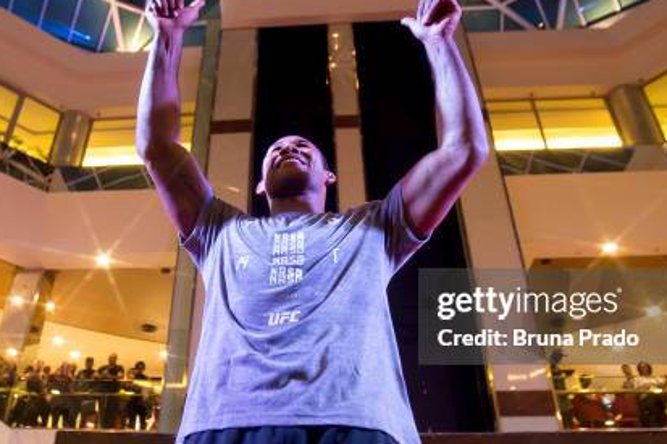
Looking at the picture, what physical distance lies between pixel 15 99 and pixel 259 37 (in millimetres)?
8190

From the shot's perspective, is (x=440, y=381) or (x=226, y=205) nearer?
(x=226, y=205)

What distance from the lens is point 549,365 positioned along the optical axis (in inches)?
431

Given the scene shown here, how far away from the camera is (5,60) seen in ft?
62.3

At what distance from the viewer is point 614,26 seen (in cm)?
1973

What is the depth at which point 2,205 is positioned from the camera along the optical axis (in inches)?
650

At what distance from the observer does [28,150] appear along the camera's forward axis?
19433 mm

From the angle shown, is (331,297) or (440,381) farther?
(440,381)

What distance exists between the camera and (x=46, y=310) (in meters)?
17.9

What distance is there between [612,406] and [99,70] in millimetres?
15643

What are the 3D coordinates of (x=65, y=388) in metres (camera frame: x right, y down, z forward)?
(-4.72, 2.93, 12.79)

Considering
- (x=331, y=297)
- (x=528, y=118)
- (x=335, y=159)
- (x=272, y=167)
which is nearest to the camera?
(x=331, y=297)

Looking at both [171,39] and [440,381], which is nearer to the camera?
[171,39]

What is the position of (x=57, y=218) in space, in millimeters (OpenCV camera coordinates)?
(-6542, -78, 17106)

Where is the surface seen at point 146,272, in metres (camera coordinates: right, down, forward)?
(-4.68, 1.25, 18.07)

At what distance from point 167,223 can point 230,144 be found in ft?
14.1

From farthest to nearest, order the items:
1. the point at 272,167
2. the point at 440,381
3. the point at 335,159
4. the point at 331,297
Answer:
the point at 335,159
the point at 440,381
the point at 272,167
the point at 331,297

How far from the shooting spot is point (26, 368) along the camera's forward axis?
14030 millimetres

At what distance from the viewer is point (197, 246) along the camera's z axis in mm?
2340

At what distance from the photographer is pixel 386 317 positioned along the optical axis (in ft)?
6.66

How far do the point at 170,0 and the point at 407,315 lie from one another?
311 inches

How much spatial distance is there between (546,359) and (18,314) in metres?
11.9

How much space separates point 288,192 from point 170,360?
909 centimetres
